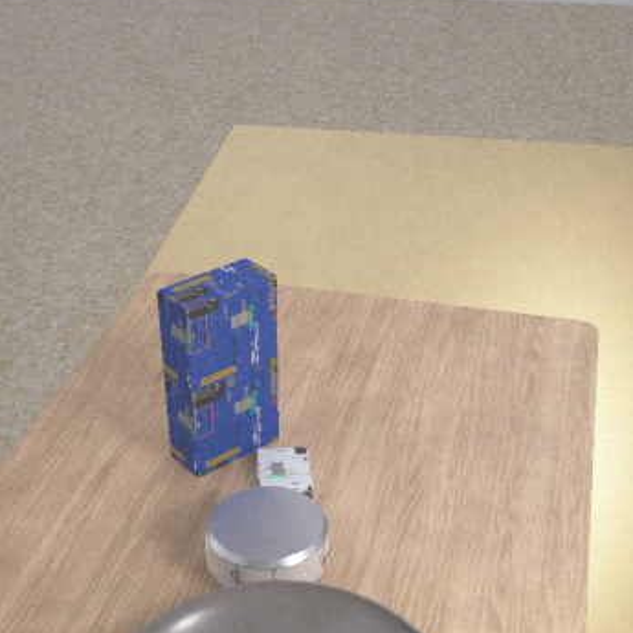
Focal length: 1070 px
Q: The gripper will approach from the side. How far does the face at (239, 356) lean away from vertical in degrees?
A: 0
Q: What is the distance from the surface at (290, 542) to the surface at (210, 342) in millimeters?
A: 158
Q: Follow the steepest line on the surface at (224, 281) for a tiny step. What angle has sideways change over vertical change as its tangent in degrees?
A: 89
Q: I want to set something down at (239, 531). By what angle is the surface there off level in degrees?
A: 0
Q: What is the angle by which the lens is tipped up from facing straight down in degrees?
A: 60
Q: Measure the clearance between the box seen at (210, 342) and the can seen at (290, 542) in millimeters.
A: 63
